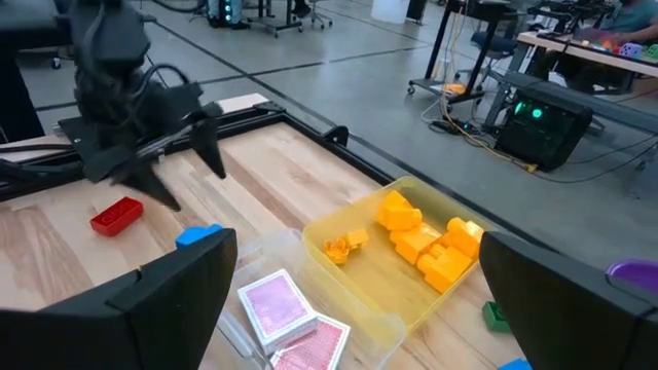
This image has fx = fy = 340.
For the tool tip to get to the pink-backed card at (282,315), move it 0.065 m to the left, 0.215 m down and 0.208 m forward.
To center the yellow tray at (380,278) on the tool axis, the gripper moves 0.064 m to the right and 0.242 m down.
Along the gripper's pointing direction, the yellow tray at (380,278) lies ahead of the fingertips by 0.315 m.
